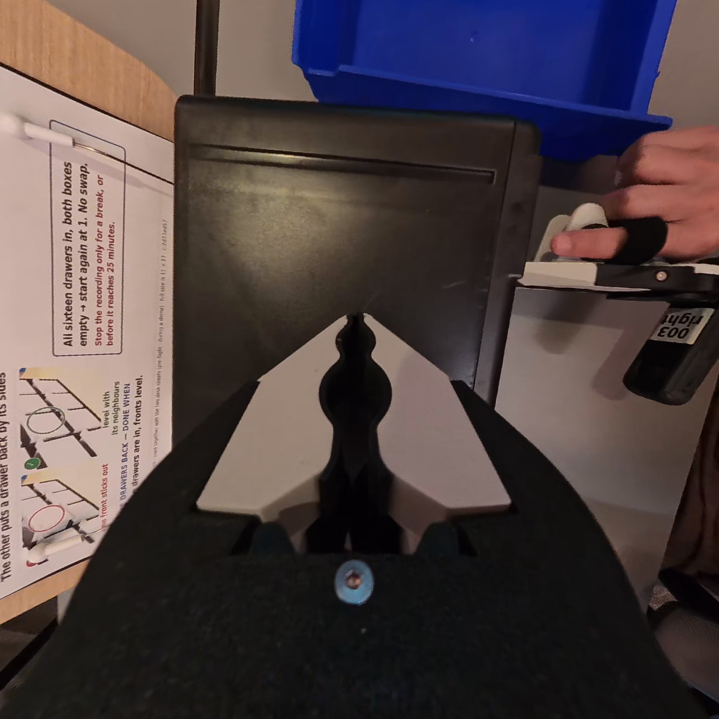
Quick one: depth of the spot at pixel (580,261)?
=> 24.5 cm from the camera.
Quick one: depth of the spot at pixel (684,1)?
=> 30.2 cm from the camera.
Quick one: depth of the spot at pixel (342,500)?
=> 16.1 cm from the camera.
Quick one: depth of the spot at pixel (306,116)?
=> 14.0 cm from the camera.
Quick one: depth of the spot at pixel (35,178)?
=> 16.8 cm from the camera.
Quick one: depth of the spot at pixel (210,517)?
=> 6.3 cm from the camera.
